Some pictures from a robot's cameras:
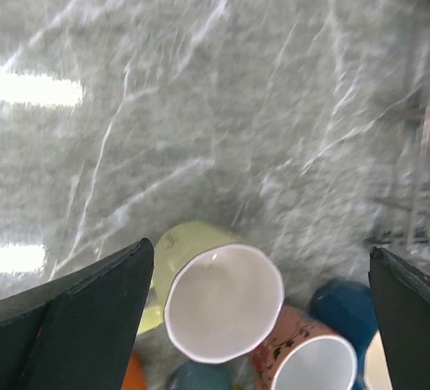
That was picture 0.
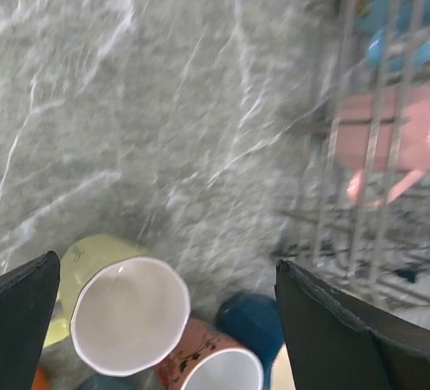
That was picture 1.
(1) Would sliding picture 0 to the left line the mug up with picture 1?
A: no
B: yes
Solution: B: yes
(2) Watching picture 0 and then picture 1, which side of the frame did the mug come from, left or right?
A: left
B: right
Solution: B: right
